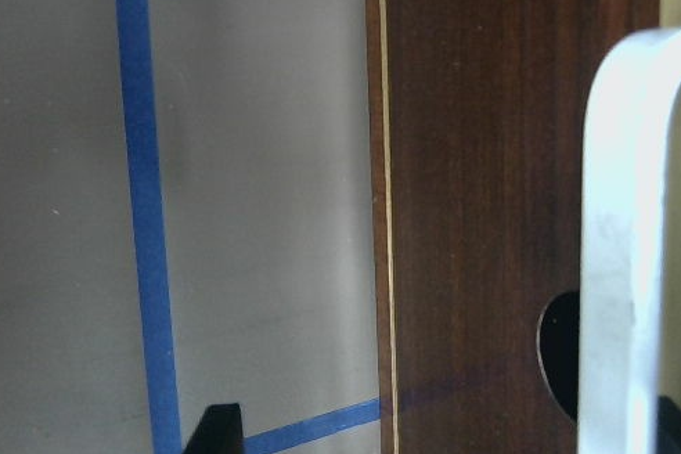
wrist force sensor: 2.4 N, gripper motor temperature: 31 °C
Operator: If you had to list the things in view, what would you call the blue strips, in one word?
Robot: Tape
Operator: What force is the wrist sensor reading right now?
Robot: 2.4 N
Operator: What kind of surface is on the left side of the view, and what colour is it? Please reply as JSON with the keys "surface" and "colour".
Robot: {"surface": "flat, smooth-looking surface", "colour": "grey"}
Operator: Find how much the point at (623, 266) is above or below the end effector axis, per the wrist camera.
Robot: Go 4.8 centimeters up.
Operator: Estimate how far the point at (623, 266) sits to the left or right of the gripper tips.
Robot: Close to 3.0 centimeters right.
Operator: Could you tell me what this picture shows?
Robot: It's a close-up of a grey surface marked with strips of blue tape, beside a dark brown wood-grain panel and a blurry white object with a rounded corner.
